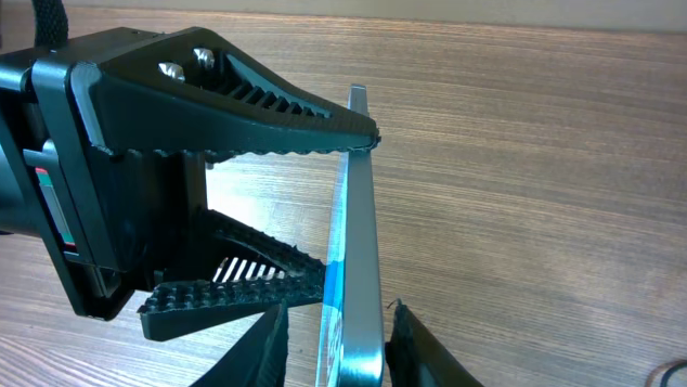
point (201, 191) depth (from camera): 170mm
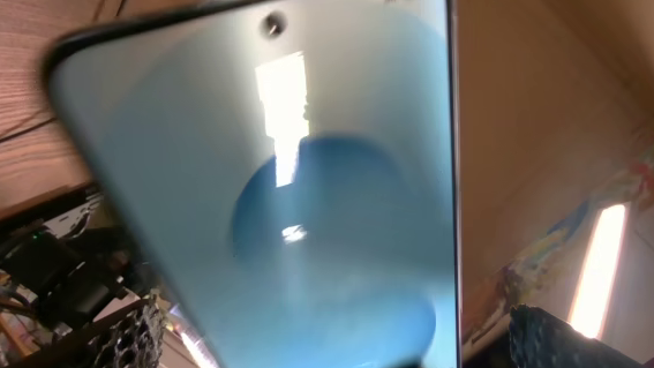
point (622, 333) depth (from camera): 1722mm
